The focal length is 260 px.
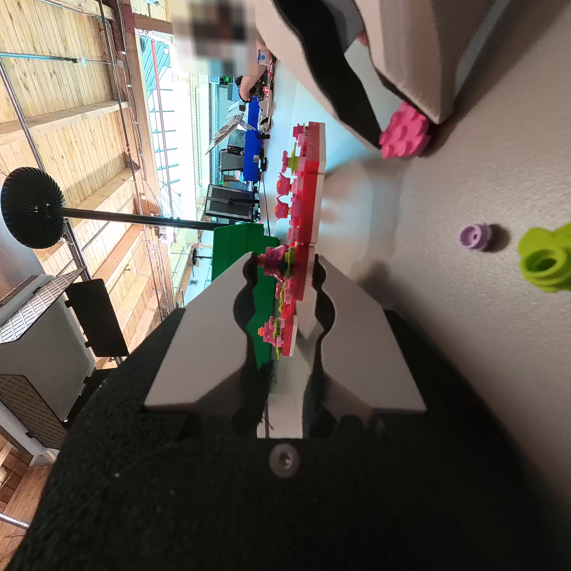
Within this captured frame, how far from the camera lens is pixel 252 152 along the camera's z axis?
1549 millimetres

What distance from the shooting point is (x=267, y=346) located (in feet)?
1.407

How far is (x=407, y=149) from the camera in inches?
3.55

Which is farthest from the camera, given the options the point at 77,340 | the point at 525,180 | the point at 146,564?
the point at 77,340

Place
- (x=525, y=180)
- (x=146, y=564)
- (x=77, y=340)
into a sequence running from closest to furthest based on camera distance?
(x=146, y=564), (x=525, y=180), (x=77, y=340)

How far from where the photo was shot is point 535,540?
0.147 ft

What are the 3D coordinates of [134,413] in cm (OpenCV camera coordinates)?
(-3.6, 3.0, 6.1)

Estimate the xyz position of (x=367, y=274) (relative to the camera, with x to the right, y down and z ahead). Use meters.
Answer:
(0.040, -0.006, 0.127)

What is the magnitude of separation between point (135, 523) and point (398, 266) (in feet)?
0.342

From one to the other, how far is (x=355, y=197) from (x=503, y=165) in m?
0.087

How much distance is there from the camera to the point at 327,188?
19.5 cm

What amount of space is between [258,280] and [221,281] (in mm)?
307

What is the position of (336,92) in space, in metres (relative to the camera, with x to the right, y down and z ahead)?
(0.020, -0.077, 0.100)

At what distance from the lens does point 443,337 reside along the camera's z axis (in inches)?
3.12

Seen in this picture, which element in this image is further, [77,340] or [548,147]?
[77,340]

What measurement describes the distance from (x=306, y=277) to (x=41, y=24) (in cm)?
536.6

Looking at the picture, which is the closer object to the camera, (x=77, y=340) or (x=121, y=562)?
(x=121, y=562)

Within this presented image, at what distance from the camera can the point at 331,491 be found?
4.6 cm

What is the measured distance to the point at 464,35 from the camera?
0.067 m

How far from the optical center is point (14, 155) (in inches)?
109.77

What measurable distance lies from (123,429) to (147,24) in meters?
6.564

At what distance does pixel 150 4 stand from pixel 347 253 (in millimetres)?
7574

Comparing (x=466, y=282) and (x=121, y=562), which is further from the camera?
(x=466, y=282)
